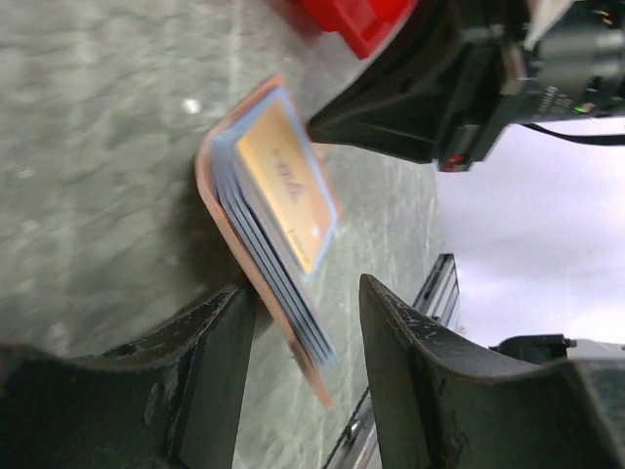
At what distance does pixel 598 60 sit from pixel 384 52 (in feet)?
0.321

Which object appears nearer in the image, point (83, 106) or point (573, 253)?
point (83, 106)

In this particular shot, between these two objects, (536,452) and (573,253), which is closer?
(536,452)

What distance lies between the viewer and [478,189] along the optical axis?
616 millimetres

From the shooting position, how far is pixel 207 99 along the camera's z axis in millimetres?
176

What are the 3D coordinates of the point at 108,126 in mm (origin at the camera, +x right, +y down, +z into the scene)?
(-71, -39, 133)

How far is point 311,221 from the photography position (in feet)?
0.740

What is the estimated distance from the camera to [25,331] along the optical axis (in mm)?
107

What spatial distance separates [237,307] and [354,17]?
0.717 feet

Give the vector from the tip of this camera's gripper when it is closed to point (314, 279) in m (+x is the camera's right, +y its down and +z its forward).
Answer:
(0.001, 0.009, 0.100)

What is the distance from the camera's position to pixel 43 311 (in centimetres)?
11.1

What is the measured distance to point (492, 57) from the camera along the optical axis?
0.160 metres

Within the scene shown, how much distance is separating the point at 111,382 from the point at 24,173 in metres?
0.095

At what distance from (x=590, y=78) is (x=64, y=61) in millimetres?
216

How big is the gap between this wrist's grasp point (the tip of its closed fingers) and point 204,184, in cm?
6.0

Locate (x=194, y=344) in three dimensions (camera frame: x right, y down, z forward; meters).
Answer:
(-0.025, 0.023, 0.081)

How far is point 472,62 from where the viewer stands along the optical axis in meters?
0.162

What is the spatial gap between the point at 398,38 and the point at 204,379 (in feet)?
0.614

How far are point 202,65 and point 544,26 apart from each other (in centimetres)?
14.6

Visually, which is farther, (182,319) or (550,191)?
(550,191)

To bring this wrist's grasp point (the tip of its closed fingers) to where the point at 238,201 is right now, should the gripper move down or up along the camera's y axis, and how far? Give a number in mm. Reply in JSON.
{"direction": "up", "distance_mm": 34}

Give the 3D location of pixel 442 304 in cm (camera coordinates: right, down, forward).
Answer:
(19.6, 10.1, 56.9)

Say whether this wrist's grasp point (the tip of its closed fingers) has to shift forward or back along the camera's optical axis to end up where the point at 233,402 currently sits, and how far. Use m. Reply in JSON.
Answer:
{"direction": "back", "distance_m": 0.039}

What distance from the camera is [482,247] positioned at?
0.643 m

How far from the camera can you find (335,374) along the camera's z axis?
0.867 ft

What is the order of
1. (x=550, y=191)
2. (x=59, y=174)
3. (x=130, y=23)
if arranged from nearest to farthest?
(x=59, y=174), (x=130, y=23), (x=550, y=191)

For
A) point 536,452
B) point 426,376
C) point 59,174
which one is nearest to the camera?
point 536,452
